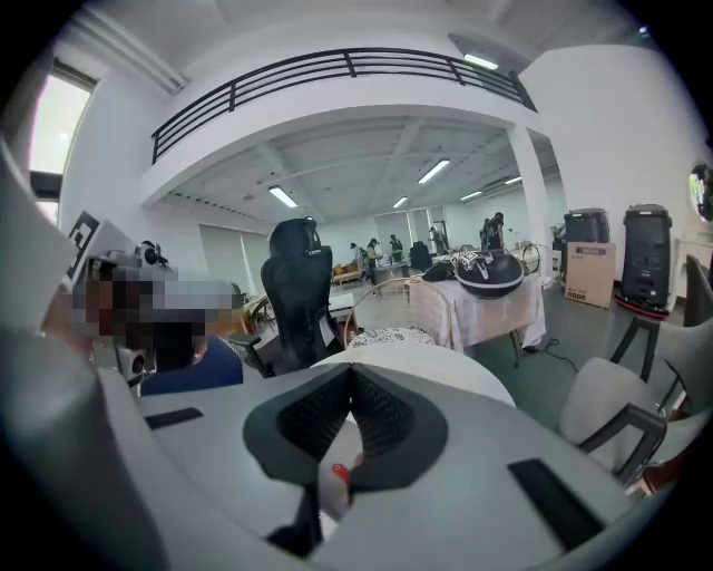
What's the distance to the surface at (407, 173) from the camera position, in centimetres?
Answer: 346.4 centimetres.
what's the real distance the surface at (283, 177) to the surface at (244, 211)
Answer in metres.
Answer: 2.058 metres.
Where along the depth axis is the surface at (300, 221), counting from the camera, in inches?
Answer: 29.1 inches.
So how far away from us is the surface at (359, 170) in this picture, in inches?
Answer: 119.8 inches.
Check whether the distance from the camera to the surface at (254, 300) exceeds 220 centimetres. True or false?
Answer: True.
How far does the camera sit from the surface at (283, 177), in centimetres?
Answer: 246.7 centimetres.
